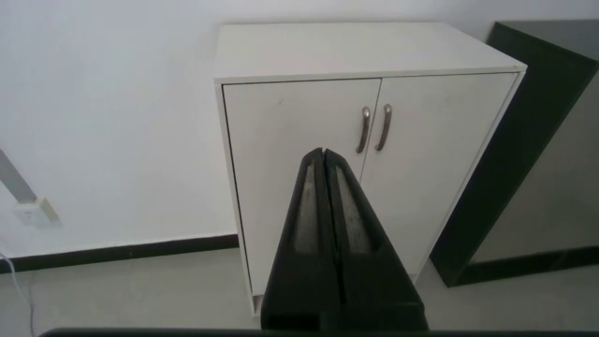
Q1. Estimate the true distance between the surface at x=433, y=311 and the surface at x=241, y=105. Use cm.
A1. Roughly 91.4 centimetres in a straight line.

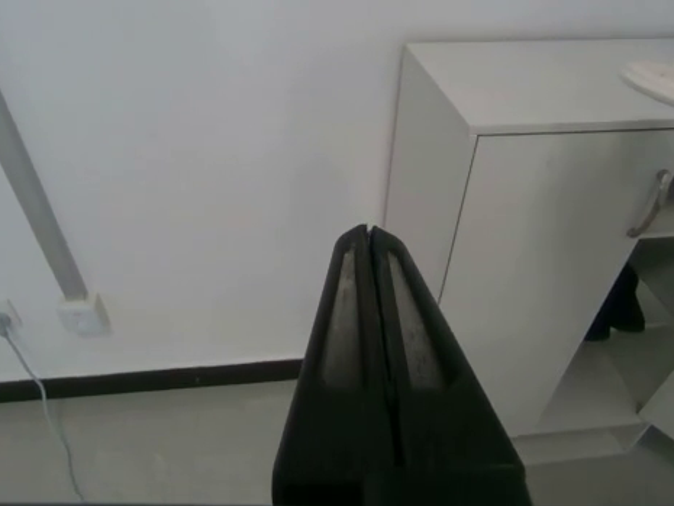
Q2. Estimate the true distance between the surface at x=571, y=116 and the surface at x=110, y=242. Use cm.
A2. Roughly 71.0 centimetres in a straight line.

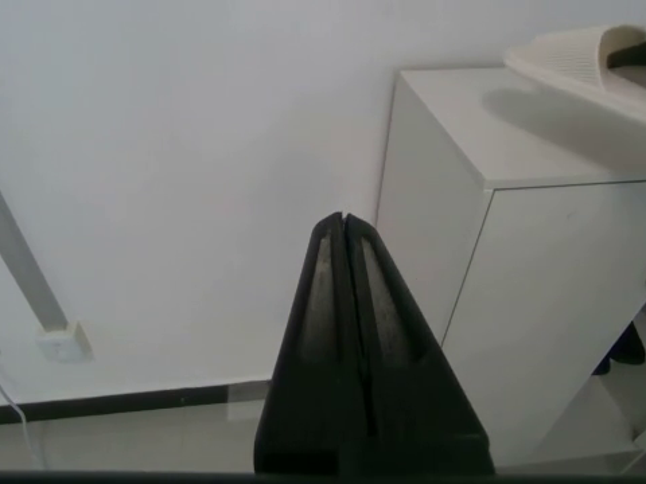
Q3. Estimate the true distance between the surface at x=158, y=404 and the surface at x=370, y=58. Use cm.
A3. Roughly 83.2 centimetres in a straight line.

